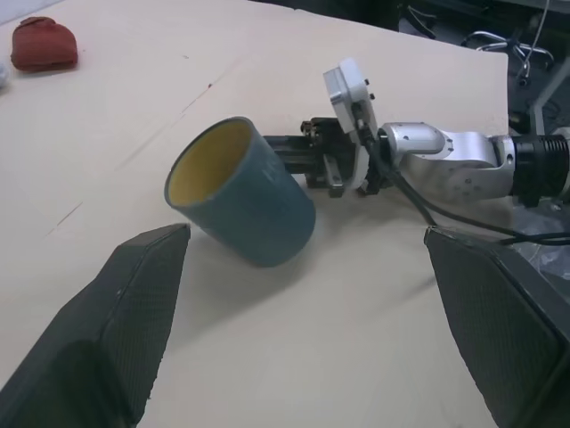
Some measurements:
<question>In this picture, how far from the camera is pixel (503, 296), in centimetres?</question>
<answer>6.8 centimetres.</answer>
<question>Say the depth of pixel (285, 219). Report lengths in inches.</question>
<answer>10.3 inches.</answer>
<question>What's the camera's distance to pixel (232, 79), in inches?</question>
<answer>19.5 inches.</answer>
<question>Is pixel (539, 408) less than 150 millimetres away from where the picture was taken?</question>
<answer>Yep.</answer>
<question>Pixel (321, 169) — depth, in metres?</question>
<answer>0.304 metres.</answer>
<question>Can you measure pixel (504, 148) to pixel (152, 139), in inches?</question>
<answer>14.2 inches.</answer>
